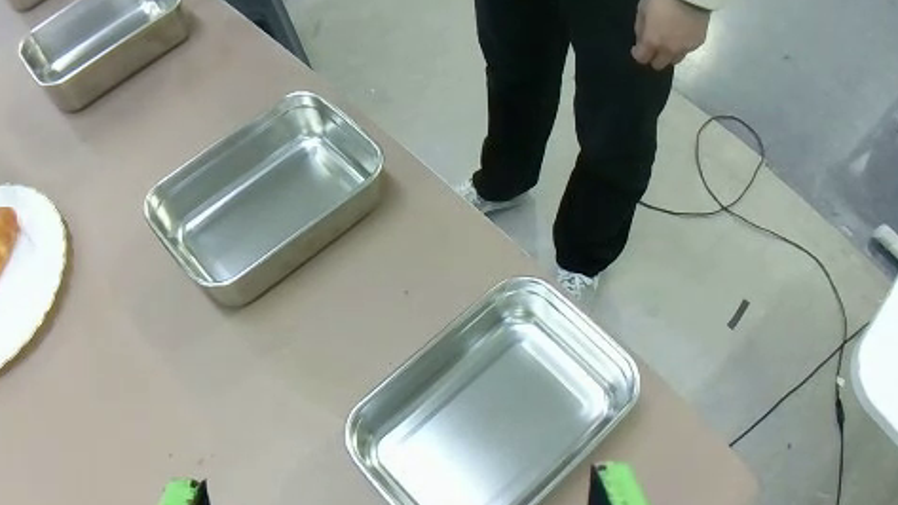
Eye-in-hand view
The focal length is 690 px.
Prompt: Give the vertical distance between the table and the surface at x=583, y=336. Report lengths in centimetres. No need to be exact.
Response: about 5 centimeters

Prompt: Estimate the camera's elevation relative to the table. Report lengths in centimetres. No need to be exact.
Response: about 49 centimeters

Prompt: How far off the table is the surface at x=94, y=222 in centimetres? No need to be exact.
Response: about 0 centimeters

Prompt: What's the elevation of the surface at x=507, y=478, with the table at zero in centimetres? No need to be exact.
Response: about 2 centimeters

